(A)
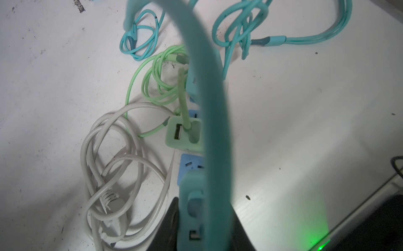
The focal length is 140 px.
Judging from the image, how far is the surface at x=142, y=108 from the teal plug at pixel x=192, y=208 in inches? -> 6.6 inches
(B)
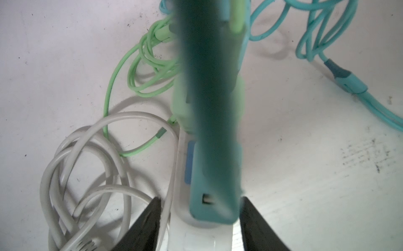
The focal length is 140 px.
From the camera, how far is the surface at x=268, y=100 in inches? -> 5.8 inches
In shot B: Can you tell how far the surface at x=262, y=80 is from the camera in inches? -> 5.9 inches
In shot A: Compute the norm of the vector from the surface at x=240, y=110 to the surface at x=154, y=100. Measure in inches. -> 4.6 inches
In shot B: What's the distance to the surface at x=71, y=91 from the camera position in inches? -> 6.7 inches
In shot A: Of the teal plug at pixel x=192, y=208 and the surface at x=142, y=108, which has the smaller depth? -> the teal plug at pixel x=192, y=208
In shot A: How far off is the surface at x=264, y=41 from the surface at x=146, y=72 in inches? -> 6.5 inches
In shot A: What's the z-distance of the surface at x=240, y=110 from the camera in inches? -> 7.2 inches
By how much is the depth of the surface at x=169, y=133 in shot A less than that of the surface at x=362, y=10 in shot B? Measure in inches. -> 1.3 inches
